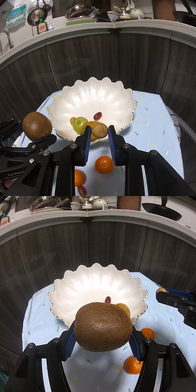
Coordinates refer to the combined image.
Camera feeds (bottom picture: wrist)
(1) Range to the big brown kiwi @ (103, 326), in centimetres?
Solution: About 7.2 centimetres
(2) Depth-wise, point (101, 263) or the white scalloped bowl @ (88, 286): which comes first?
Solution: The white scalloped bowl @ (88, 286)
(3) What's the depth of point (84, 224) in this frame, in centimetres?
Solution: About 47.7 centimetres
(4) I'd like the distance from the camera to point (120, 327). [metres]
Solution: About 0.075 metres
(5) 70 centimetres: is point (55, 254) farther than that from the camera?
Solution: Nope
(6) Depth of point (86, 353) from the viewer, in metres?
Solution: About 0.181 metres
